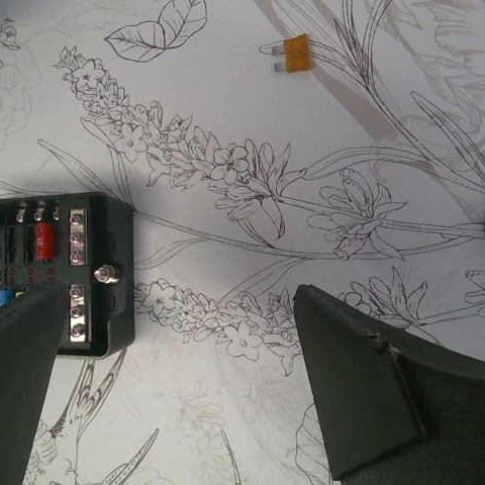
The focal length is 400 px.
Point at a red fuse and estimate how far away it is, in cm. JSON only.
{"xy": [44, 248], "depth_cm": 21.0}
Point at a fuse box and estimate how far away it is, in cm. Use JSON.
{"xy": [69, 239], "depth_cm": 21.5}
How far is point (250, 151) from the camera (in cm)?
21.8
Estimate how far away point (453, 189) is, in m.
0.19
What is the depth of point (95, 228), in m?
0.21
